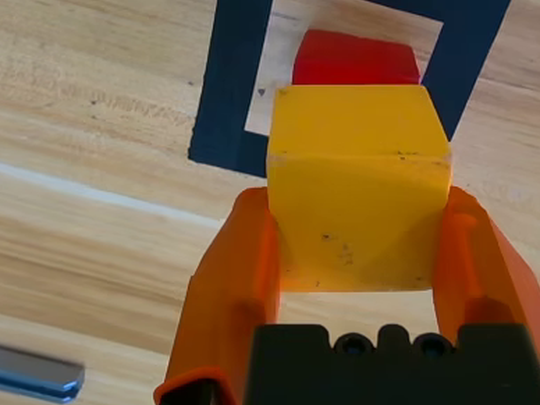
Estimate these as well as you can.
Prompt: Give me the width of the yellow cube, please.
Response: 0.041 metres.

